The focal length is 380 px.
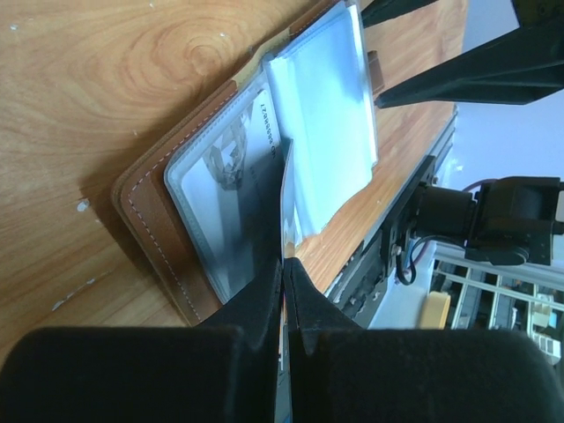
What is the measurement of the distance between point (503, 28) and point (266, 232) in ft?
2.025

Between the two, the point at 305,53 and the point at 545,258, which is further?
the point at 545,258

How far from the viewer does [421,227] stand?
429mm

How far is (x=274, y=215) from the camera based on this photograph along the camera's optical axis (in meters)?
0.153

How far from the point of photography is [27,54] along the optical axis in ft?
0.264

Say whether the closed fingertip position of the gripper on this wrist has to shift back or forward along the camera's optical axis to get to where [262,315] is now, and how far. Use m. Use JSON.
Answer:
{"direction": "back", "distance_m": 0.062}

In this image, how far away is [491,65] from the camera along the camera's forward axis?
0.498 ft

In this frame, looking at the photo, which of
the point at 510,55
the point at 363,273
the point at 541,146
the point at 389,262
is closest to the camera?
the point at 510,55

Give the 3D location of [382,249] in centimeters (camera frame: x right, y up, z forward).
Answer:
(10.1, -3.9, 38.4)

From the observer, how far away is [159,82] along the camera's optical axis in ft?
0.363

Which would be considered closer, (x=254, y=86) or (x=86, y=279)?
(x=86, y=279)

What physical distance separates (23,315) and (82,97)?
0.054 meters

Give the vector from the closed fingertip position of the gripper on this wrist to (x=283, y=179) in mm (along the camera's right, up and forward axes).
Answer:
(-1, 32, -6)

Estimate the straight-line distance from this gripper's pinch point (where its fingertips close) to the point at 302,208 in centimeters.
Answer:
4.0

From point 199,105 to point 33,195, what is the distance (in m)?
0.058

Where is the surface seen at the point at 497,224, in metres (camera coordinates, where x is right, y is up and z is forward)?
(0.211, -0.013, 0.367)

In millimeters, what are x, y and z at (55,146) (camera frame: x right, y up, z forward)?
(-53, 15, 89)

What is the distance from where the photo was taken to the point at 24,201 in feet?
0.281

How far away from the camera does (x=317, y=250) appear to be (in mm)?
239

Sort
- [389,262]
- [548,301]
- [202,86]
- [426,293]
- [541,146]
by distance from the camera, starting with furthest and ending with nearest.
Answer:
[548,301], [426,293], [541,146], [389,262], [202,86]

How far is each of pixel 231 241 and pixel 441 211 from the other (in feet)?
1.127

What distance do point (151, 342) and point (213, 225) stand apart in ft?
0.297

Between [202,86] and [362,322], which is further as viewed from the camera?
[362,322]

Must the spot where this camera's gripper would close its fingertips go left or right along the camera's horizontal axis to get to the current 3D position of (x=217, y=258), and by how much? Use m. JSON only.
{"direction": "left", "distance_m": 0.023}

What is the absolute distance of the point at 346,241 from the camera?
0.285 m

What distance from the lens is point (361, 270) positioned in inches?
13.39

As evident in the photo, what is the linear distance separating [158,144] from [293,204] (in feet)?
0.241
